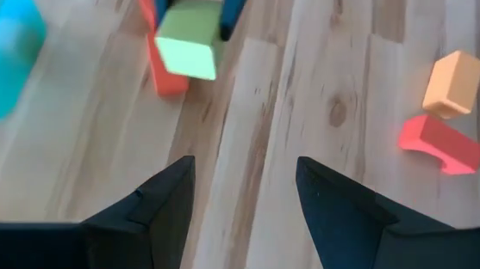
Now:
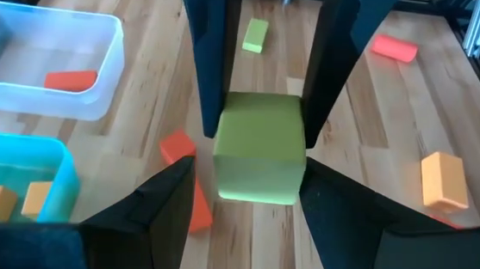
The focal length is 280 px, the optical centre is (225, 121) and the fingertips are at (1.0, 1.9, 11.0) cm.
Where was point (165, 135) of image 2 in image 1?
out of view
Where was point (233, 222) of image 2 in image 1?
[210, 94]
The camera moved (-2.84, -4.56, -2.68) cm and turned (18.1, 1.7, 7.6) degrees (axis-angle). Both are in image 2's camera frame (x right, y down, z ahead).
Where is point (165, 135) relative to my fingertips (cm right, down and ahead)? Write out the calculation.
Same point in image 1: out of view, so can't triangulate
Depth ≈ 34.3 cm
Right of the camera = (x − centre x) × depth / focal length = (165 − 225) × 34.3 / 280 = -7.3 cm
Down from the camera = (y − centre y) × depth / focal length = (135 − 121) × 34.3 / 280 = 1.7 cm
Offset = (right, down, depth) − fingertips = (-7.3, 1.7, 34.3) − (1.0, 1.9, 11.0) = (-8.3, -0.2, 23.3) cm
Between the fingers? no
